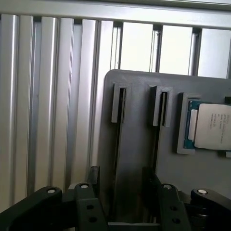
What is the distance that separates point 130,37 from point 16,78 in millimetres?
124

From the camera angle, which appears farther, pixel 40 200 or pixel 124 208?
pixel 124 208

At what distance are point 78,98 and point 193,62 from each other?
0.406ft

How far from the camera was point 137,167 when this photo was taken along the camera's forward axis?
191mm

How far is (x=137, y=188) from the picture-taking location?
0.630ft

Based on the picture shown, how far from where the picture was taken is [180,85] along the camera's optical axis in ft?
0.619

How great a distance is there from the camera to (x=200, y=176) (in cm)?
19.4

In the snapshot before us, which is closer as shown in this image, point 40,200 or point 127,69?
point 40,200

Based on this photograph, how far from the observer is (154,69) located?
196 mm

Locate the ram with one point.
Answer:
(117,145)

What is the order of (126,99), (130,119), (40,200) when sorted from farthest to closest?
1. (130,119)
2. (126,99)
3. (40,200)

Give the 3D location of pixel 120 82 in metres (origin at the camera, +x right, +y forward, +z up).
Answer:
(0.005, 0.187, 0.033)

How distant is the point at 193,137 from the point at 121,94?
79mm

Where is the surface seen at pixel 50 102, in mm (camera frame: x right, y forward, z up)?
(-67, 193, 13)

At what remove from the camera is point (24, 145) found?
19.3 cm

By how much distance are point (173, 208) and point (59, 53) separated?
171 millimetres

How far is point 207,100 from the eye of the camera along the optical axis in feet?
0.623

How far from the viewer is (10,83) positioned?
19.0 centimetres
